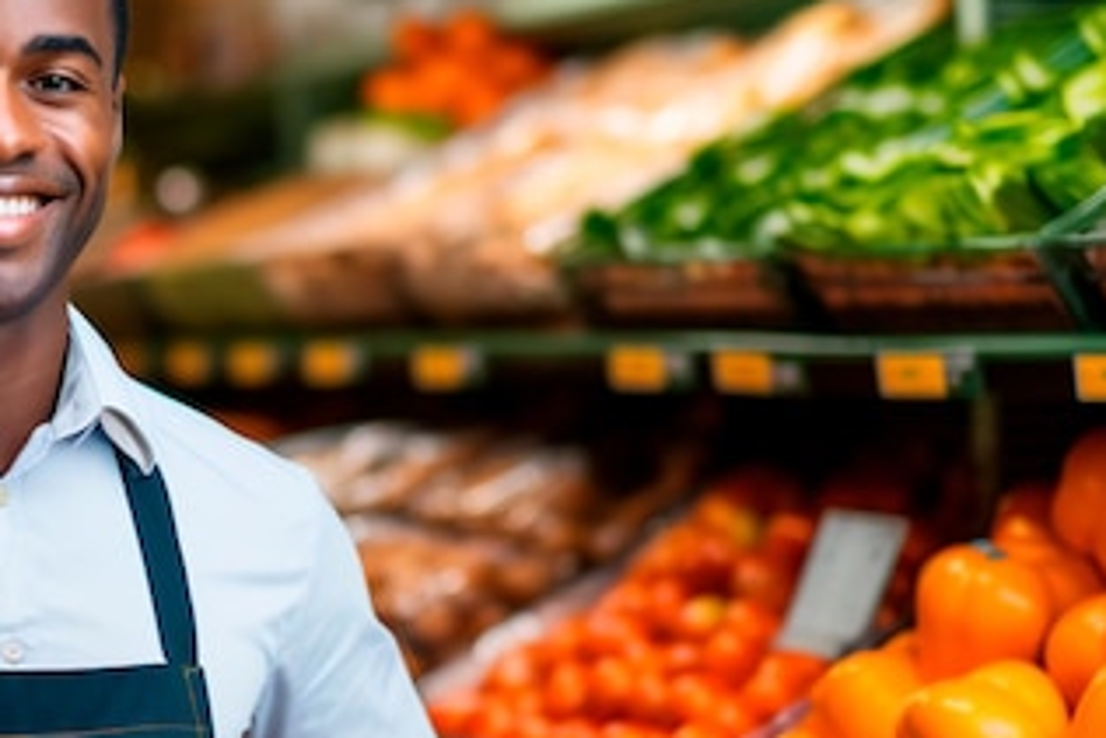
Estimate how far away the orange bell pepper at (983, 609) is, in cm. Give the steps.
Opposite edges: (914, 609), (1053, 609)
Real span ≈ 15.0 cm
Span in the image = 1053 - 914 = 139 px
Focal length ≈ 2700 px
Distance = focal length · real span / span in the image = 2700 · 15.0 / 139 = 291.4 cm
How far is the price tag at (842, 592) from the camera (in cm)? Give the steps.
Opposite edges: (868, 512), (816, 657)
Real span ≈ 19.0 cm
Span in the image = √((868 - 816)² + (657 - 512)²) = 154 px
Distance = focal length · real span / span in the image = 2700 · 19.0 / 154 = 333.1 cm
